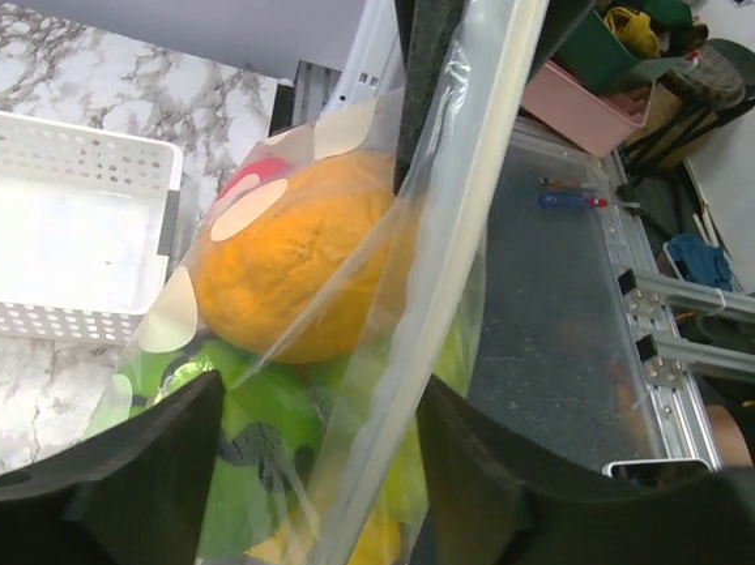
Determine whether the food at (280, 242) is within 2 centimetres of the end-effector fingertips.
no

